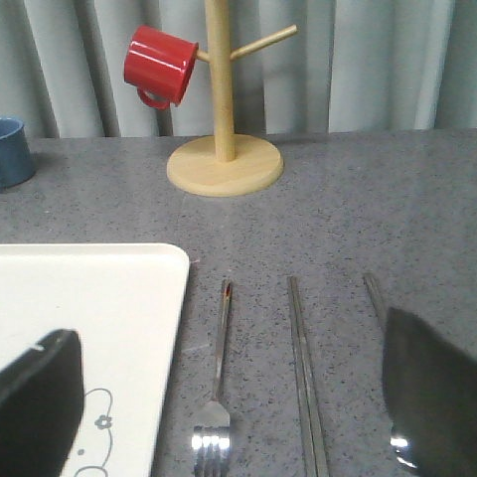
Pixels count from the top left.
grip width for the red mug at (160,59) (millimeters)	70
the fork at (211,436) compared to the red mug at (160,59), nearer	fork
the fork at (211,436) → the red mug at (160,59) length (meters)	0.374
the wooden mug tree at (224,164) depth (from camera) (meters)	0.611
